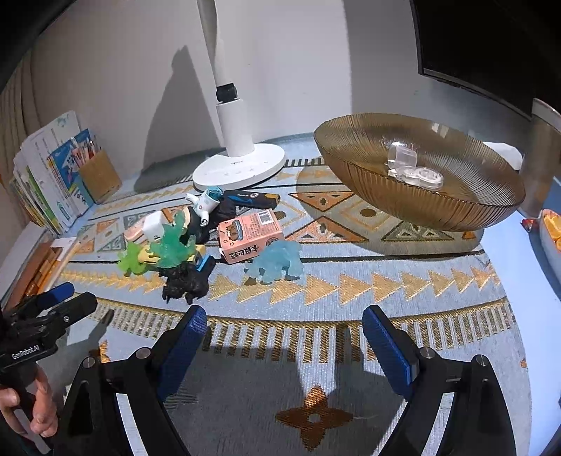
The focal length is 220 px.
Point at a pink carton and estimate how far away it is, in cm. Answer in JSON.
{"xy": [246, 235], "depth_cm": 19.0}
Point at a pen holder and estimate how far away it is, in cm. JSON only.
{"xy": [102, 181], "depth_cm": 38.5}
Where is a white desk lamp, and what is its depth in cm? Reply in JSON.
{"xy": [246, 163], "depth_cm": 31.3}
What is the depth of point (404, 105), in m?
0.295
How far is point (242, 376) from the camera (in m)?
0.123
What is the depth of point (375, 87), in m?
0.284
